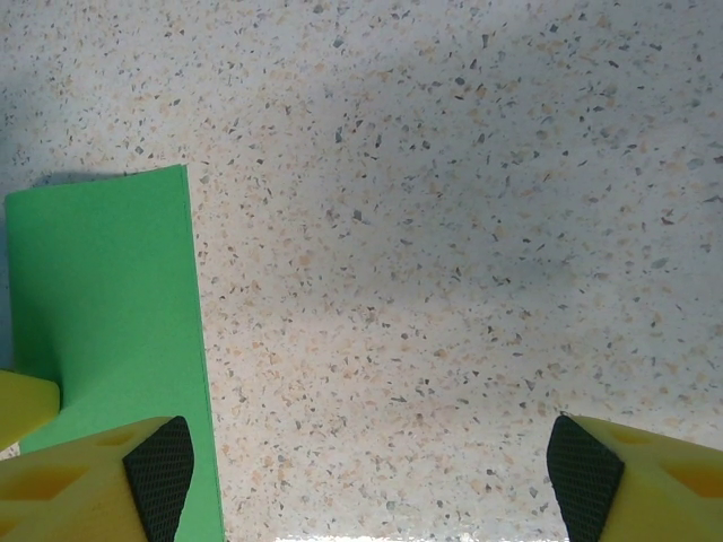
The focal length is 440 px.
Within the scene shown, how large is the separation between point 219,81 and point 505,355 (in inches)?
6.25

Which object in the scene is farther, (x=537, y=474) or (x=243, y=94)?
(x=243, y=94)

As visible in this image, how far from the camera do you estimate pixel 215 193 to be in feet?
0.611

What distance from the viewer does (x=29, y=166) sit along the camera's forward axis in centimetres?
22.4

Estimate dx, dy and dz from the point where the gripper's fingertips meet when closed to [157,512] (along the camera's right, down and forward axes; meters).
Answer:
(-0.039, 0.009, -0.012)

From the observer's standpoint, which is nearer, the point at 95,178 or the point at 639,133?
the point at 639,133

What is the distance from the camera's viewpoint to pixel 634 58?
0.136m

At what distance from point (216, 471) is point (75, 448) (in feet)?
0.391

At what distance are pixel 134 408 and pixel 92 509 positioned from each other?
15.1cm

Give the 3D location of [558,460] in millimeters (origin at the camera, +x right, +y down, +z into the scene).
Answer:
(40, 38, 90)

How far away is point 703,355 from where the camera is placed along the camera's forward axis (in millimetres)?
129

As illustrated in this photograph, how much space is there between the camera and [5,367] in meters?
0.227

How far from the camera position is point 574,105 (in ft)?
0.465

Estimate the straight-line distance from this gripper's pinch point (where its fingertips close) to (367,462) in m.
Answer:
0.076

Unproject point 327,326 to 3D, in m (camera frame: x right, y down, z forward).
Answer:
(-0.014, 0.019, 0.168)

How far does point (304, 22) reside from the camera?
0.572 feet

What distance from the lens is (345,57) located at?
16.8cm

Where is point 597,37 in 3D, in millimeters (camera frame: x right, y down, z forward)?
(75, -76, 140)

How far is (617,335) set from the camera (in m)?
0.136

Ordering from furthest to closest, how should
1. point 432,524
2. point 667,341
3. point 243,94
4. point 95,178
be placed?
point 95,178
point 243,94
point 432,524
point 667,341

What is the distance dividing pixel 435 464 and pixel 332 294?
0.071 m

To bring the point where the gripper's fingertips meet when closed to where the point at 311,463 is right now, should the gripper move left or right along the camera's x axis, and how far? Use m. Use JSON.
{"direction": "left", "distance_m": 0.021}

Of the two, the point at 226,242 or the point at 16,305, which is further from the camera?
the point at 16,305

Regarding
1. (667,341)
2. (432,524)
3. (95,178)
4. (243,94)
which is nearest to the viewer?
(667,341)

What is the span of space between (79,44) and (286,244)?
0.505ft

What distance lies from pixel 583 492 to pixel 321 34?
172 mm

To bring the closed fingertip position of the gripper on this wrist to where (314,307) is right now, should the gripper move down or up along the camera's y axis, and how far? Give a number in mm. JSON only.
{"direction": "up", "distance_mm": 22}
